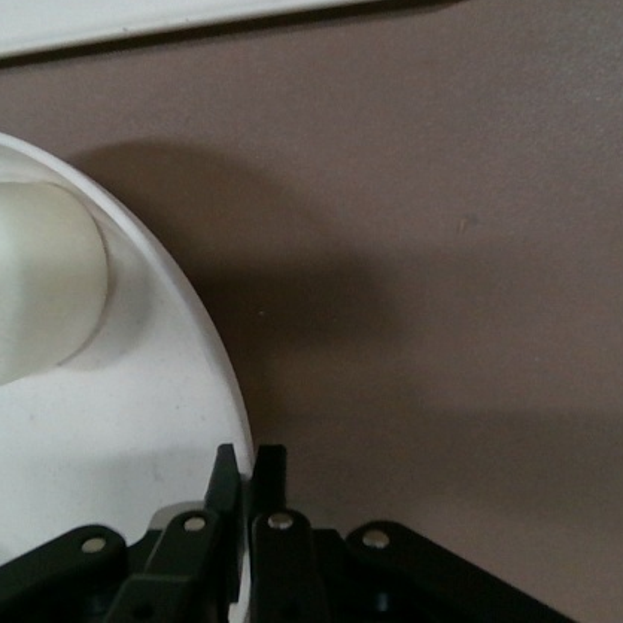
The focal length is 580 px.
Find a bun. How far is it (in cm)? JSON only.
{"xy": [3, 280], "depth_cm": 16.1}
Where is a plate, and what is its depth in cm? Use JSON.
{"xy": [33, 503], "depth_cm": 21.8}
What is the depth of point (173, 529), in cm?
11.6
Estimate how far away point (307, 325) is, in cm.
19.4
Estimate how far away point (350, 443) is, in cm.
19.5
